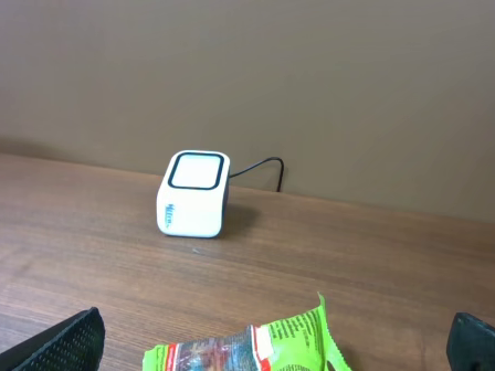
the packet near (x=277, y=360) offset from the jaw tips along pointing direction (inches): 4.7
lateral and vertical end effector move to the packet near (x=277, y=360) (inches): 0.0 to the right, 5.8 down
lateral move to align with the white rounded-square barcode scanner near (x=192, y=194) (inches): 4.5 to the left
